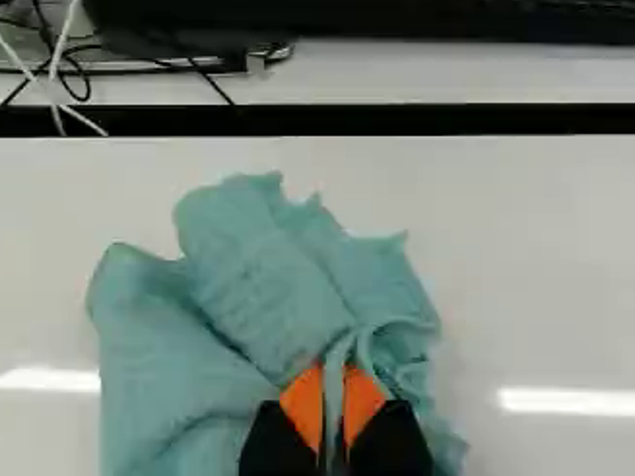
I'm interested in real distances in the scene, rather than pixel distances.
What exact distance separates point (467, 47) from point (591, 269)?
0.687 feet

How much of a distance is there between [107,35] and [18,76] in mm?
74

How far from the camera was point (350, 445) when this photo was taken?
128 mm

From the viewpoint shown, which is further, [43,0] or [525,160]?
[43,0]

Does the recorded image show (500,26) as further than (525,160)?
Yes

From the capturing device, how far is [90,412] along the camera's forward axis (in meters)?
0.211

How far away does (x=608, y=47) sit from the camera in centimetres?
37.5

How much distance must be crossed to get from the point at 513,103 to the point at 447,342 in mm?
197

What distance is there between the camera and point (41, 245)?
0.909 feet

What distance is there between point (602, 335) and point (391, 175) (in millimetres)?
152

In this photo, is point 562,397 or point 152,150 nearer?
point 562,397

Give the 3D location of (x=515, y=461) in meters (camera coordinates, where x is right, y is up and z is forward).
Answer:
(0.087, -0.097, 0.188)

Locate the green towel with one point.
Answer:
[253, 274]

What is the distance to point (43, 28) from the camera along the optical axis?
1.196ft

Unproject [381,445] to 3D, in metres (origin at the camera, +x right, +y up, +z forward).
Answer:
(0.018, -0.059, 0.124)

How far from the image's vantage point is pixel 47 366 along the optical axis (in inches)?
8.94

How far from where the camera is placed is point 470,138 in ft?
1.059

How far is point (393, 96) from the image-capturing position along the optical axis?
0.347m
